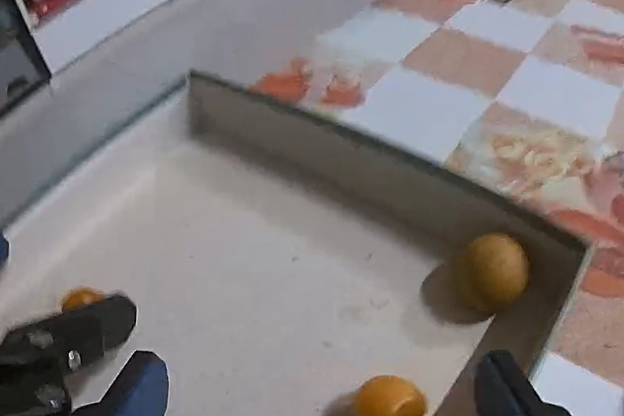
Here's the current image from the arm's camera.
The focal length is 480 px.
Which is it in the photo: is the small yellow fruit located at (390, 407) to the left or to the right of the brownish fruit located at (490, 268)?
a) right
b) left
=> b)
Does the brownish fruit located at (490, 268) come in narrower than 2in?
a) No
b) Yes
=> b)
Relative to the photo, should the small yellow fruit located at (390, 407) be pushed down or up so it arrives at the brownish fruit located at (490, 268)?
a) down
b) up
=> b)
